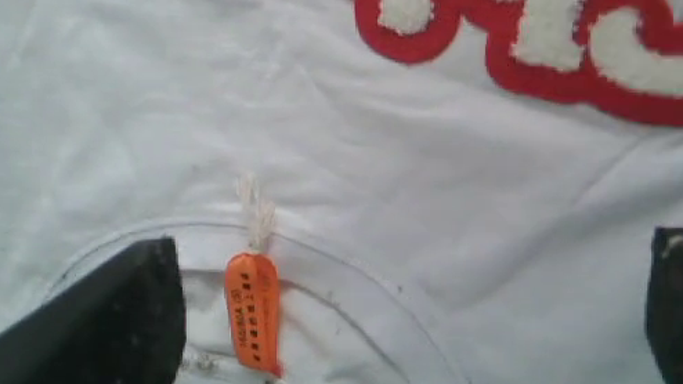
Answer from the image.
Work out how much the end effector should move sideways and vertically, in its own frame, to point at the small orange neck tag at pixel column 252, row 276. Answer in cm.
5.8 cm to the left; 7.6 cm down
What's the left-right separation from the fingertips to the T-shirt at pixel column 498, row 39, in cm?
3.1 cm to the right
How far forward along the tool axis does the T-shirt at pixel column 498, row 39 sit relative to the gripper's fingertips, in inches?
5.2 in
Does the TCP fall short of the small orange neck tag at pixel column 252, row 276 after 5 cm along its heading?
Yes
